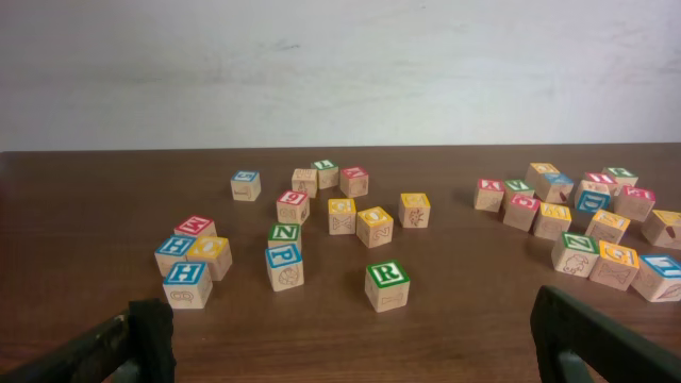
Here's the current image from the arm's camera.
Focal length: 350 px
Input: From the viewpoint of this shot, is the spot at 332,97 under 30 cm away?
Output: no
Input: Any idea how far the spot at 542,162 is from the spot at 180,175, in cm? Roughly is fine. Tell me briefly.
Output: Estimated: 59 cm.
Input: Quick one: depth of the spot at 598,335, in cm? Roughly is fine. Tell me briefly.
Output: The depth is 7 cm.
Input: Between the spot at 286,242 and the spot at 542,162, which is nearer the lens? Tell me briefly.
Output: The spot at 286,242 is the nearer one.
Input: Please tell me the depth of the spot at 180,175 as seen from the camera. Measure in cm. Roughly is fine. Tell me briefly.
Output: About 53 cm.
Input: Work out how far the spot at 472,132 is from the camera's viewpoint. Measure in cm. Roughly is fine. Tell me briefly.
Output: 63 cm or so.
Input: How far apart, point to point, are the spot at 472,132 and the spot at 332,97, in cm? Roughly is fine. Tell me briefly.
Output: I'd say 26 cm.
